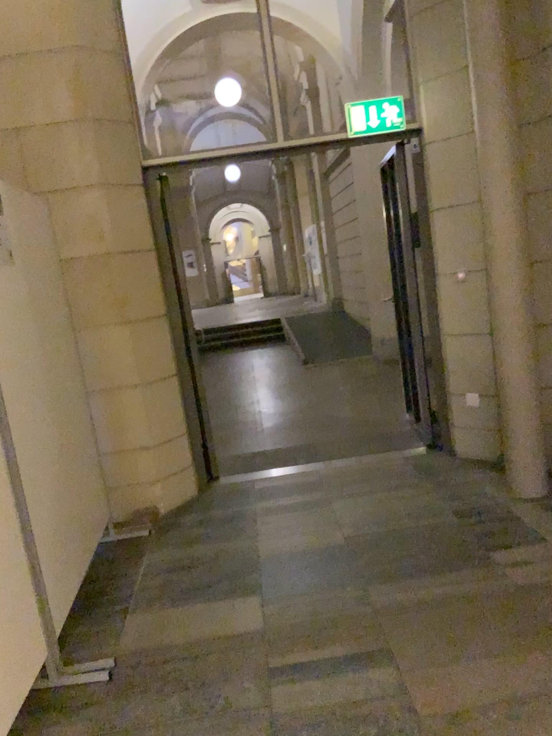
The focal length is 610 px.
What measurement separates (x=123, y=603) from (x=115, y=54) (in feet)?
9.94

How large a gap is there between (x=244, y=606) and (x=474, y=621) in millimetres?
942

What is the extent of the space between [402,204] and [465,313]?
0.96 m

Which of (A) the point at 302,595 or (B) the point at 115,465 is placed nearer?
(A) the point at 302,595

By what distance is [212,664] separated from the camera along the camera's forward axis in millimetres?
2271

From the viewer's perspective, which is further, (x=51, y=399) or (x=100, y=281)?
(x=100, y=281)

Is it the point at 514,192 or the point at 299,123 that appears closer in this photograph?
the point at 514,192

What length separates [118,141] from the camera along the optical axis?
3.63 m

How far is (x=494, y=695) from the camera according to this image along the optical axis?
193 centimetres

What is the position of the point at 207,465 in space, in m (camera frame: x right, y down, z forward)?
(-0.48, 0.76, 4.39)

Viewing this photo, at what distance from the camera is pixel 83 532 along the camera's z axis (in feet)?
9.77

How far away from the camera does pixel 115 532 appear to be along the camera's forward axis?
12.0ft

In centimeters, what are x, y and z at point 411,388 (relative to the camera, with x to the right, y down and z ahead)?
(105, 22, 474)

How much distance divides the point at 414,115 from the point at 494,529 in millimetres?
2588

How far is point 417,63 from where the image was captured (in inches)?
152

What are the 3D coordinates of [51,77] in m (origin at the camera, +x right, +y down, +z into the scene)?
(-1.27, -1.61, 3.50)

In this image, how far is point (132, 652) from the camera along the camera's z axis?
2.42m

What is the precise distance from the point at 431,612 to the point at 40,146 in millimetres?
3184

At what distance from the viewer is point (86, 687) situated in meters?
2.24

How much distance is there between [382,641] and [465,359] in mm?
2148

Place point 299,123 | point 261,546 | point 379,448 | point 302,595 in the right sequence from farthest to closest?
point 379,448, point 299,123, point 261,546, point 302,595

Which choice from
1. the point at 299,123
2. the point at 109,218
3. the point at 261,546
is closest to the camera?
the point at 261,546

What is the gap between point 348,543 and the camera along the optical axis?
3090mm
